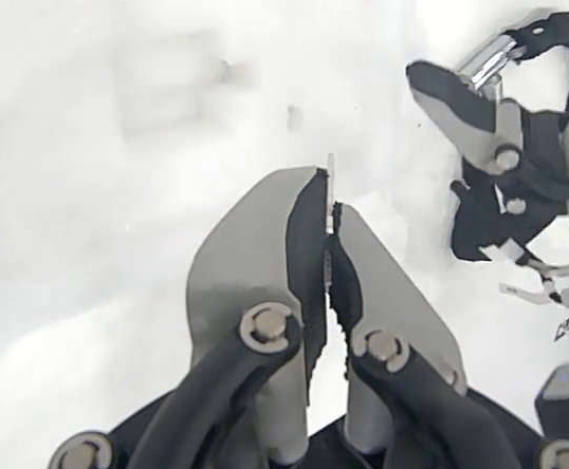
Q1. From this vantage point, how far off is point 443,58? Answer in a sentence.
A1. The distance between the lens and point 443,58 is 31.0 centimeters.

Q2. In this picture, how far from the camera is point 127,189? Answer in a sentence.
A2. Relative to the camera, point 127,189 sits at a depth of 21.4 centimeters.

Q3. Say which is nearer to the lens: point 24,289 or point 252,235. Answer in a sentence.
A3. Comparing point 24,289 and point 252,235, the smaller distance from the camera belongs to point 252,235.

Q4. depth from camera for point 58,438
Answer in a sentence.
A4. Relative to the camera, point 58,438 sits at a depth of 25.8 centimeters.

